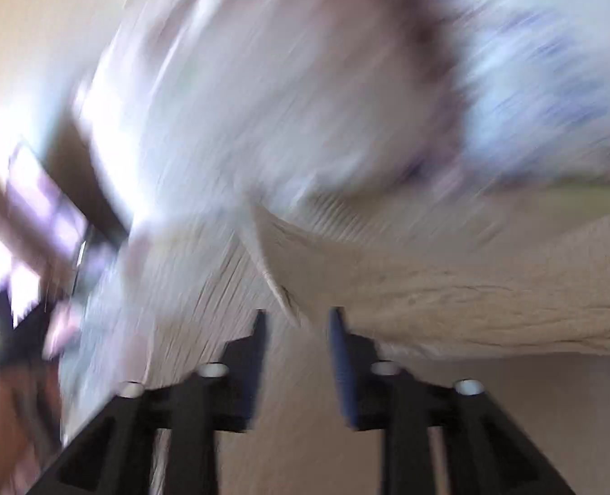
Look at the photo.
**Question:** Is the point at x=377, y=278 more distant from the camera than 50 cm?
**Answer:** No.

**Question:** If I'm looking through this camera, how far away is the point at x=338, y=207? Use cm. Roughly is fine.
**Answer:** 28

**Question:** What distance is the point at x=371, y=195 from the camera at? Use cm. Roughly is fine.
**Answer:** 28

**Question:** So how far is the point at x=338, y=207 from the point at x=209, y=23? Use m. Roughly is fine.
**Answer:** 0.22

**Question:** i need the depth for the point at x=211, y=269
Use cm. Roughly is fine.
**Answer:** 32

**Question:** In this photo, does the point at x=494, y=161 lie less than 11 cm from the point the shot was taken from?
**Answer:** No.

